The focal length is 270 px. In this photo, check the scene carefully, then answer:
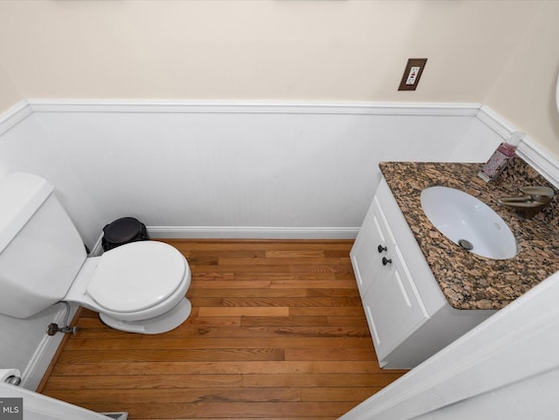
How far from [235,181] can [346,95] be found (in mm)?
742

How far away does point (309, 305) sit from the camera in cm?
156

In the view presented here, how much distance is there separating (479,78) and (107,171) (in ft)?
6.31

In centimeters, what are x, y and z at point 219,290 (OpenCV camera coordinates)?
(-37, 49, 160)

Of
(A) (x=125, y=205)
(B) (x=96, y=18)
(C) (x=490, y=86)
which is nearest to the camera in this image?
(B) (x=96, y=18)

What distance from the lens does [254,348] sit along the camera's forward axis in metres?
1.38

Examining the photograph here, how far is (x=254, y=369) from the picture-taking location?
4.30ft

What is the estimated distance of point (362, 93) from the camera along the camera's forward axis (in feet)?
4.15

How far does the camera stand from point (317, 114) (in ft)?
4.31

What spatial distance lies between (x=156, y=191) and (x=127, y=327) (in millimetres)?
753

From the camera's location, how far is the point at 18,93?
45.3 inches

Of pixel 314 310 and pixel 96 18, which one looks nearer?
pixel 96 18

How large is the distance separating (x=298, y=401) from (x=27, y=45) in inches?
75.7

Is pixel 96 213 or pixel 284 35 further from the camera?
pixel 96 213

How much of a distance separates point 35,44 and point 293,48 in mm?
1053

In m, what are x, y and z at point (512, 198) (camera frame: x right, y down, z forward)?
(0.88, -0.04, 1.04)

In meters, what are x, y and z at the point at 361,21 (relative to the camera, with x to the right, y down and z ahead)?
(0.32, -0.75, 1.07)

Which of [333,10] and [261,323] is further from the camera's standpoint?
[261,323]

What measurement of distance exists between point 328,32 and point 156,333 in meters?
1.65

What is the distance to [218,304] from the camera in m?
1.54

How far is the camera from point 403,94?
1.28 m

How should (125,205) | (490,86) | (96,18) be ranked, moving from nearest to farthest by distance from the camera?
(96,18), (490,86), (125,205)

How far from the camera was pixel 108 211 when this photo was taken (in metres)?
1.64
